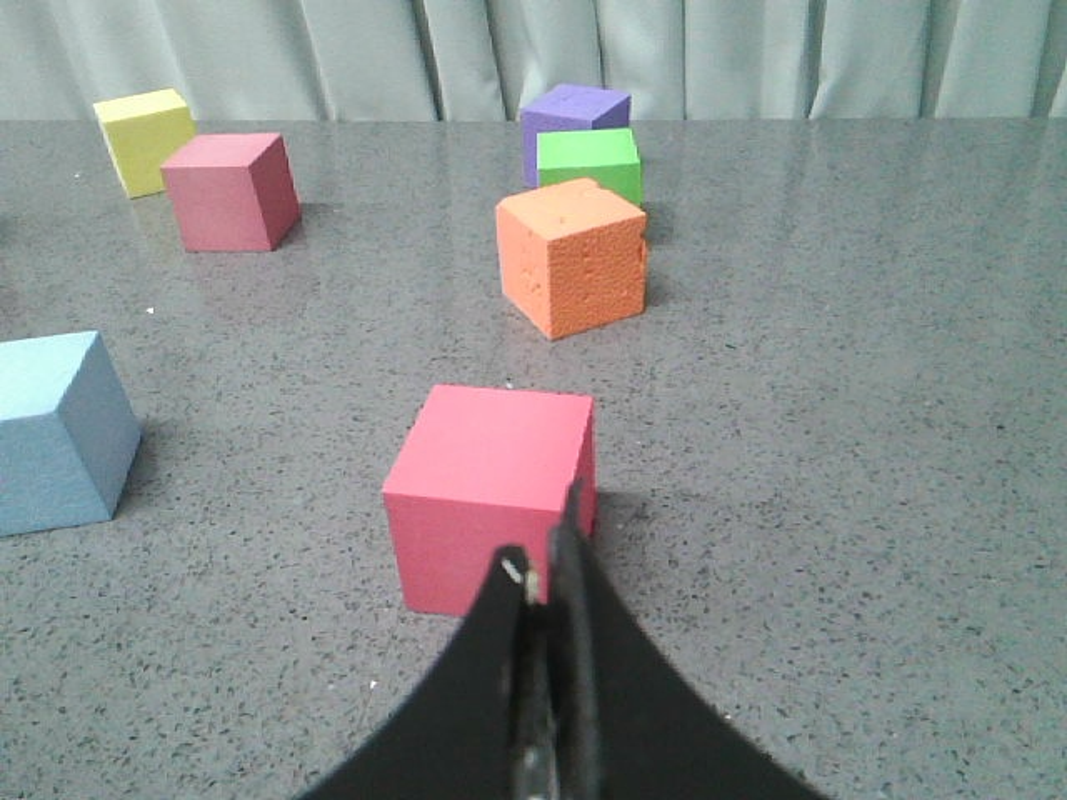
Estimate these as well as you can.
1. how wide would u say the red cube @ (230,190) is
[cm] Number only.
8.1
